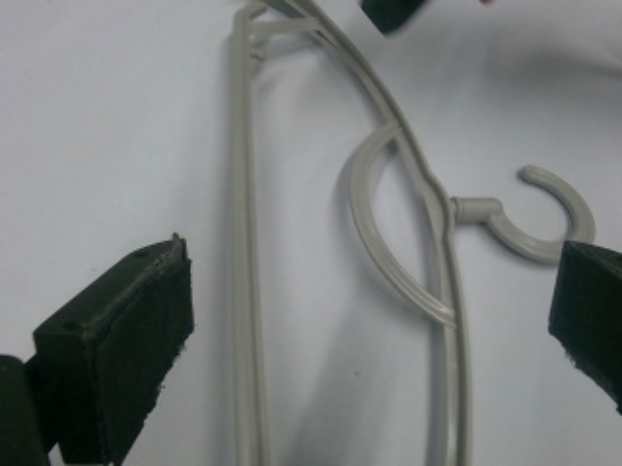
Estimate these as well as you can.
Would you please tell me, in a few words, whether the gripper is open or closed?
It is open.
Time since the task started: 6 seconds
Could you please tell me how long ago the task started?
6 seconds ago.
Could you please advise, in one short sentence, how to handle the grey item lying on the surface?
Please grip it gently by its frame, as thin plastic may bend or snap.
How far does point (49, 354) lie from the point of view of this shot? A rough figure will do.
approximately 63 mm
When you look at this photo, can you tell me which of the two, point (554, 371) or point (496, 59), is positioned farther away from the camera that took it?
point (496, 59)
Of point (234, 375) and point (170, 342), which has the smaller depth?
point (170, 342)
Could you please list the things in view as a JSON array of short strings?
["grey plastic clothes hanger", "black gripper fingers", "white surface"]
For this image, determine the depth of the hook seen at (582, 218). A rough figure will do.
approximately 223 mm
